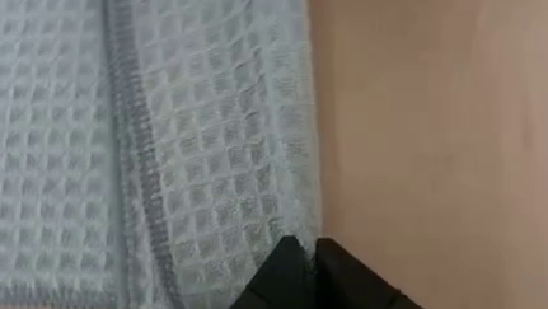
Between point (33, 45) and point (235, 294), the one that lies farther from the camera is point (33, 45).
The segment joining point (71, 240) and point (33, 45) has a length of 2.5 inches.
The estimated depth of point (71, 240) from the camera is 4.7 inches.
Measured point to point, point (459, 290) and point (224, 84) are 3.6 inches apart.
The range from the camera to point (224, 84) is 4.9 inches.
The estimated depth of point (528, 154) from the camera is 4.8 inches.
